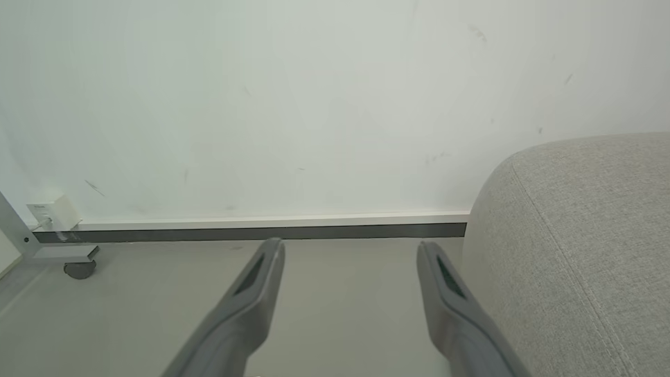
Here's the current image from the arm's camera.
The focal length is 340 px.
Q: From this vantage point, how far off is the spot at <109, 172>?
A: Around 83.4 centimetres.
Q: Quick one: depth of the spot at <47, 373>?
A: Depth: 61.0 centimetres.
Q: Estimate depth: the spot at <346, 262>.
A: It's about 75.8 centimetres away.
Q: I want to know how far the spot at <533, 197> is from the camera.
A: Somewhere near 34.0 centimetres.
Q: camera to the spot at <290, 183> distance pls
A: Its depth is about 77.4 centimetres.
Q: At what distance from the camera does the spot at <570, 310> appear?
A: Depth: 23.4 centimetres.
